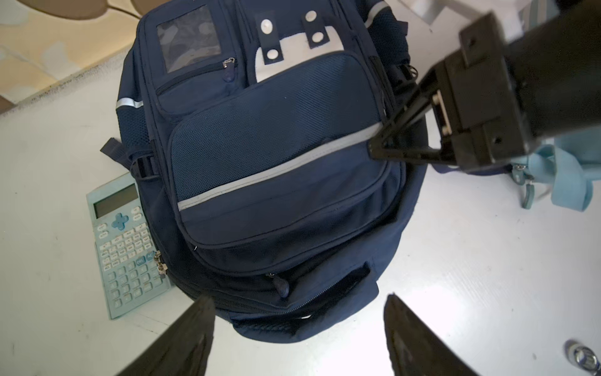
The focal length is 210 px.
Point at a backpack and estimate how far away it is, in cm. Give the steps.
Position in the image: (261, 88)
Endpoints: (130, 171), (425, 171)
Size in the image = 425 - 130 = 295 px
Real size ~ 32.4 cm
Depth = focal length * real size / size in the image = 210 * 32.4 / 295 = 23.1 cm
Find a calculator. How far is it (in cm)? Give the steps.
Position in the image: (134, 281)
Endpoints: (101, 186), (141, 304)
Size in the image = sqrt((141 - 101)**2 + (304 - 186)**2) = 125 px
Real size ~ 16.9 cm
Depth = focal length * real size / size in the image = 210 * 16.9 / 125 = 28.4 cm
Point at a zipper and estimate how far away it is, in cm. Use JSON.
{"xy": [226, 65], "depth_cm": 24.8}
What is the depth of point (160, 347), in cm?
6.5
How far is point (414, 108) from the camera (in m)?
0.163
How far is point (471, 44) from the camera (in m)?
0.119
